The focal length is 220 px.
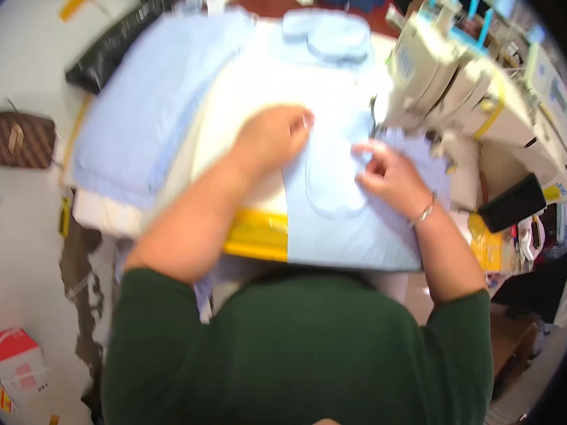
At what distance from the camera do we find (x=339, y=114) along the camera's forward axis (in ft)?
1.107

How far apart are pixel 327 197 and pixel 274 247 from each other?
0.104 m

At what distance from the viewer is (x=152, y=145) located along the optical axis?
0.294m

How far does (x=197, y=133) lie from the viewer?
32.7 centimetres

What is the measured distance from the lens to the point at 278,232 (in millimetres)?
306

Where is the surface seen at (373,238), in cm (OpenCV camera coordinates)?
(13.5, 3.8, 30.6)

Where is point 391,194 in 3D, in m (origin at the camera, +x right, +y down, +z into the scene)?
(0.140, -0.022, 0.254)

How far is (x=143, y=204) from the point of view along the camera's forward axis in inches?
11.76

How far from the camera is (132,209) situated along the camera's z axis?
0.982 ft

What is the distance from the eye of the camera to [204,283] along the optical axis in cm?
56.1

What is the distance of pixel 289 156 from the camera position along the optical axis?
26.2cm

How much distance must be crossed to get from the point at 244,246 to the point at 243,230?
0.024 m

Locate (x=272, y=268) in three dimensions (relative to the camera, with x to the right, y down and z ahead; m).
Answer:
(-0.020, 0.109, 0.409)

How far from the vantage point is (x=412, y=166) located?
0.247m
